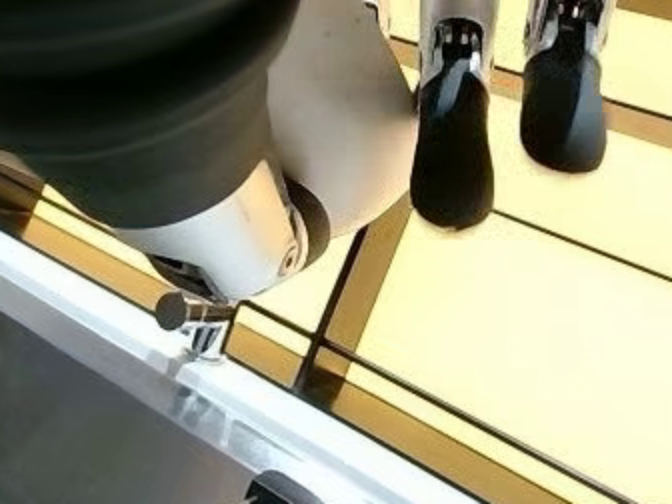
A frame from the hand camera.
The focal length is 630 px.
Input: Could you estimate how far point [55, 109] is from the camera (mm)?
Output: Looks like 63 mm.
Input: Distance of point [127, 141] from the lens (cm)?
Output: I'd estimate 6.7 cm.
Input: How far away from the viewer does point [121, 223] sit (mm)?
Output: The camera is 90 mm from point [121, 223].
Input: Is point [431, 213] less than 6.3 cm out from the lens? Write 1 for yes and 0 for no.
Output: 0
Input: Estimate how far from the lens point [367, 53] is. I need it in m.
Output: Maybe 0.130 m.
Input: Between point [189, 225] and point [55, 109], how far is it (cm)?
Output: 3.3 cm or so.
